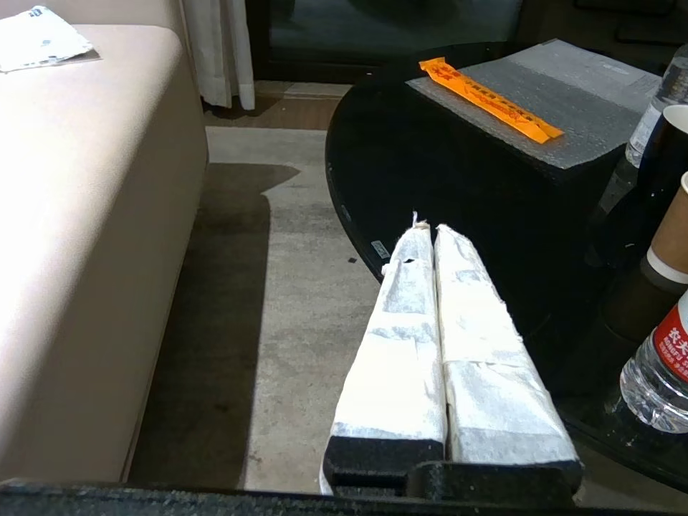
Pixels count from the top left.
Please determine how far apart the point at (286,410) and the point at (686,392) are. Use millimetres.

About 635 millimetres apart.

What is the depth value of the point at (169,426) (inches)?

The camera is 31 inches from the point at (169,426).

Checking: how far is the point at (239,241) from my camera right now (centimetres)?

I'd say 111 centimetres.

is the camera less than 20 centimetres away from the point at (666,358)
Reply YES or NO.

NO

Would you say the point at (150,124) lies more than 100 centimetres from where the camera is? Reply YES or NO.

NO

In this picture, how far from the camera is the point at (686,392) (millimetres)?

That's 288 millimetres.

